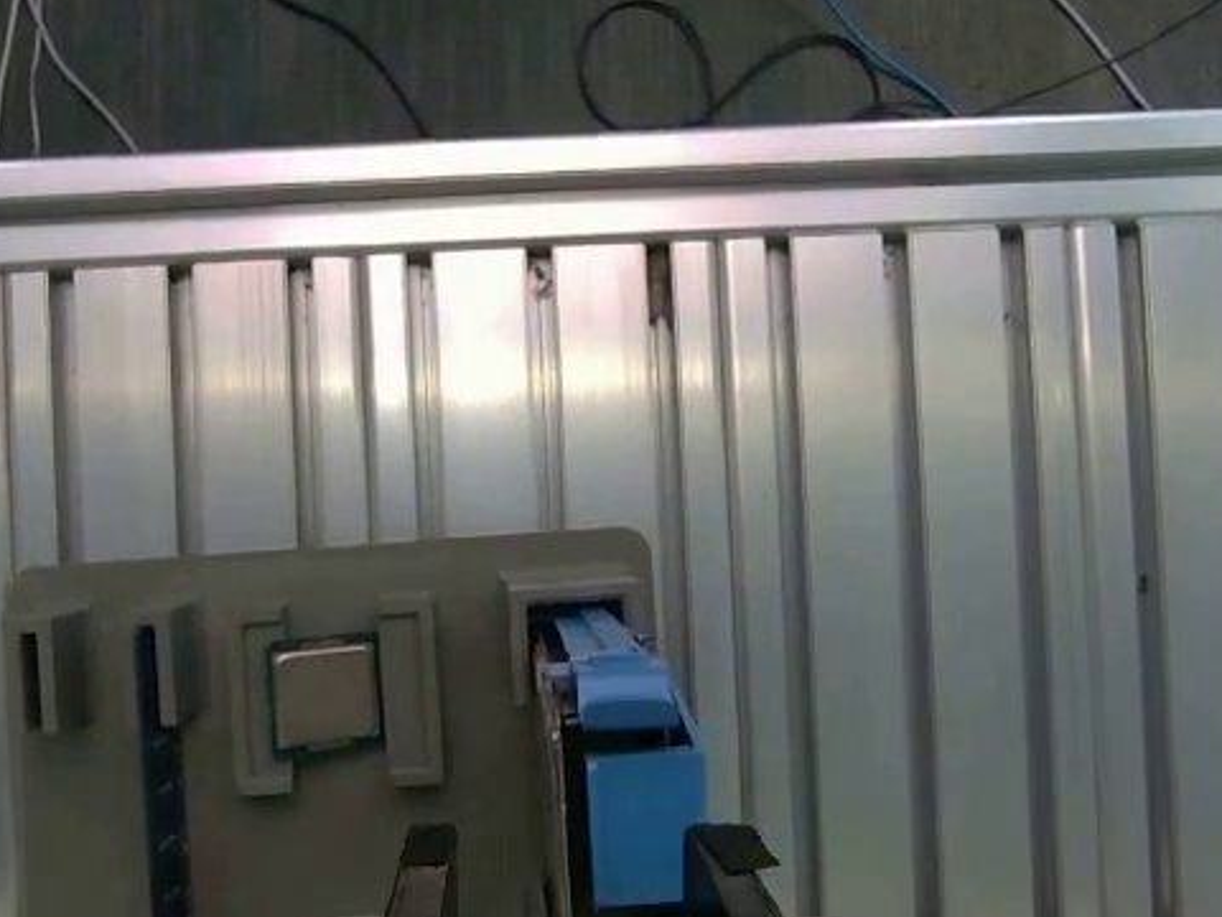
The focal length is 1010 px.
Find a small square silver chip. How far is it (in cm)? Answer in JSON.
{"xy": [319, 694], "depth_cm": 31.4}
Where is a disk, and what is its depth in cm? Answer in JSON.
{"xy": [625, 755], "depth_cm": 17.5}
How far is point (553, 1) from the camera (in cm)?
119.2
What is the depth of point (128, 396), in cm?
33.5
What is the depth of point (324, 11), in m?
1.190
